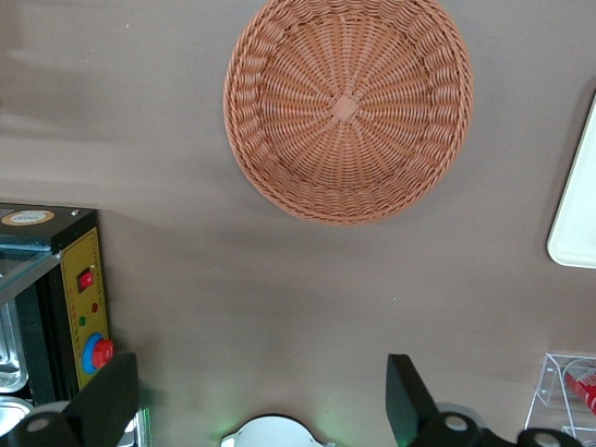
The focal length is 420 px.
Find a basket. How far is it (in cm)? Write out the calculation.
Position in the image: (349, 87)
Endpoints: (223, 95), (472, 95)
Apparent size = 472 - 223 = 249 px
Real size ≈ 29.0 cm
Depth = focal length · real size / apparent size = 420 · 29.0 / 249 = 48.9 cm
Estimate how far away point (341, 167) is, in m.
0.570
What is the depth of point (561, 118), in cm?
54.3
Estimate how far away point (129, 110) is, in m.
0.564
